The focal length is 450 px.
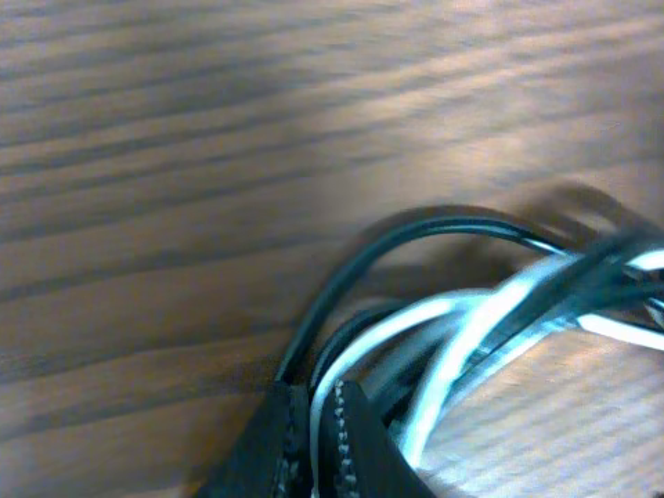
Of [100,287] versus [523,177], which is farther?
[523,177]

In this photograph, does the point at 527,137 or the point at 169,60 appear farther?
the point at 527,137

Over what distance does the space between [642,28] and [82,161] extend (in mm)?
156

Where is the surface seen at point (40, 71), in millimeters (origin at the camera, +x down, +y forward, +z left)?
(-38, 93, 63)

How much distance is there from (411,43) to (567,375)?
0.097 m

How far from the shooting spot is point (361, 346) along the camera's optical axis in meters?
0.104

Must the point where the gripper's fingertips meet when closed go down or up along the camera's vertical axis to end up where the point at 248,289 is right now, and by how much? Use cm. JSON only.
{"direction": "up", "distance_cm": 2.4}

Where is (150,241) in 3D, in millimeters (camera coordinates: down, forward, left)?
(-2, 98, 40)

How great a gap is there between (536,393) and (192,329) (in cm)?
9.0

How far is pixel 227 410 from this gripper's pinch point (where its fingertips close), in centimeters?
2.0

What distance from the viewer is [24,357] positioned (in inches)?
3.57

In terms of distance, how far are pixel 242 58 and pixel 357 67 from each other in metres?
0.028

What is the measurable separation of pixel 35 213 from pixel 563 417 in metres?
0.139

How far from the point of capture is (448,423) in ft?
0.373

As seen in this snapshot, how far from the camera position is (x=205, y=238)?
0.101 m

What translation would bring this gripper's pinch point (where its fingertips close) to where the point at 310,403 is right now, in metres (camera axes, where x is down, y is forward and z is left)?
(0.001, 0.006, 0.000)

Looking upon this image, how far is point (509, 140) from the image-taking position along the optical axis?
4.76 inches

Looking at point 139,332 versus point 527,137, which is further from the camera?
point 527,137

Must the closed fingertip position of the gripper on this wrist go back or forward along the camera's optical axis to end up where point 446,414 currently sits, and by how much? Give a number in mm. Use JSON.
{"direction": "forward", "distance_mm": 18}

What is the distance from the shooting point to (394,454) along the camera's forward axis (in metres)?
0.065

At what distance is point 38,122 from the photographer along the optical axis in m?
0.093

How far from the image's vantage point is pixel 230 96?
10.3 centimetres

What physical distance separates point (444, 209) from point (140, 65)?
8.0 centimetres

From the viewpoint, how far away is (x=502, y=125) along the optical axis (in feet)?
0.395

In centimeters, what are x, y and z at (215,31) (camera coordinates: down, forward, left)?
(-5.1, 10.3, 2.7)
